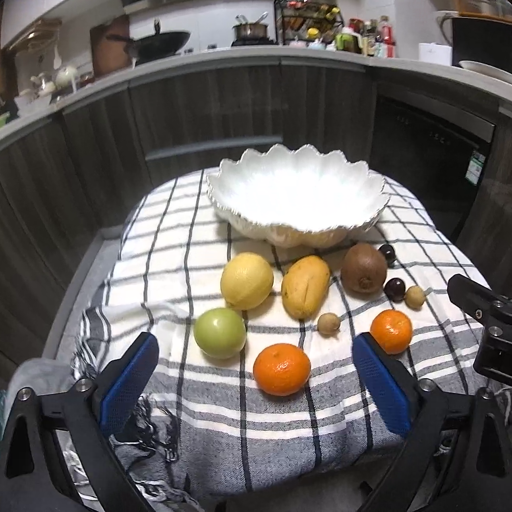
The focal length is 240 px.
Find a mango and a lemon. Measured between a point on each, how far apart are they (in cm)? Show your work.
Mango: pixel (306, 292), depth: about 24.8 cm
Lemon: pixel (246, 280), depth: about 24.2 cm
Offset in the image plane: about 6.2 cm
Depth offset = 24.8 - 24.2 = 0.6 cm
Distance = sqrt(offset in the image plane^2 + depth offset^2) = sqrt(6.2^2 + 0.6^2) = 6.2 cm
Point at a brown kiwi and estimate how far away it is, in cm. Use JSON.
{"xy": [364, 268], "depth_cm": 24.9}
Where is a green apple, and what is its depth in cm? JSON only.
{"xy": [219, 332], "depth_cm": 20.2}
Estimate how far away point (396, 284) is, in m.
0.255
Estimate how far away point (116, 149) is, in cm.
85.0
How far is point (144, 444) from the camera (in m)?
0.145
